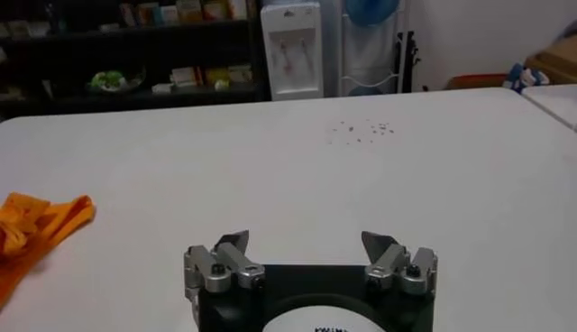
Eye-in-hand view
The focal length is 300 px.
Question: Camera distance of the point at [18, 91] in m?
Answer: about 2.06 m

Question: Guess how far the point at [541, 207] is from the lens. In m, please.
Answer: about 0.33 m

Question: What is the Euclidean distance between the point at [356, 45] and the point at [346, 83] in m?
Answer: about 0.24 m

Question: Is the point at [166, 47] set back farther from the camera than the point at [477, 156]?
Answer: yes

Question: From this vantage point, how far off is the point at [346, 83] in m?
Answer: about 1.89 m

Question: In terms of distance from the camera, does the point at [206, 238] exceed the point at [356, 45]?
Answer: no

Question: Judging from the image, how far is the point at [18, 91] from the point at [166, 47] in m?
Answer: about 1.13 m

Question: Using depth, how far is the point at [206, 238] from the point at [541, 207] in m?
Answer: about 0.39 m

